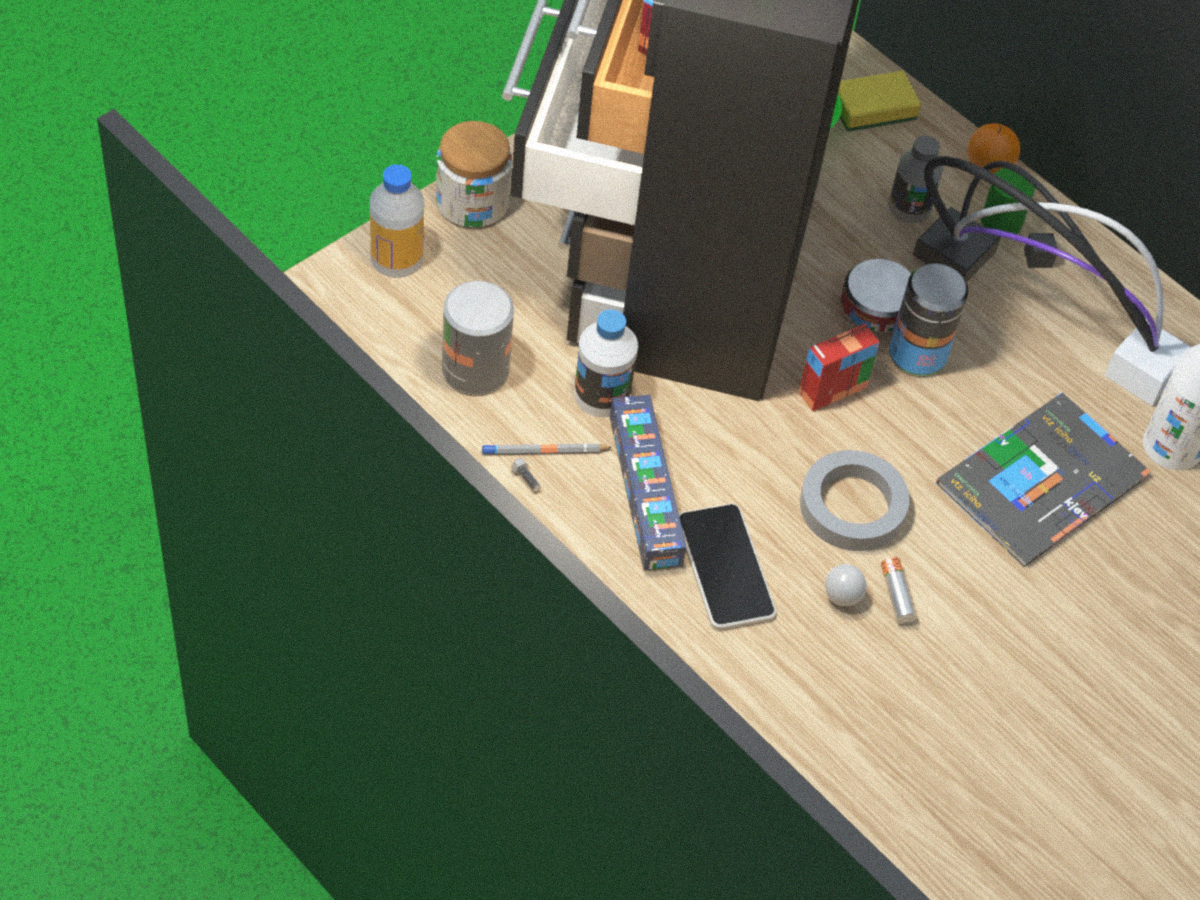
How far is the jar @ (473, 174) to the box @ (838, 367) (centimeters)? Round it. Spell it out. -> forty-six centimetres
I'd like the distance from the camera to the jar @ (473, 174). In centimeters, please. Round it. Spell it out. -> two hundred fifty-two centimetres
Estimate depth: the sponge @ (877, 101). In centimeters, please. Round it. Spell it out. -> two hundred seventy-two centimetres
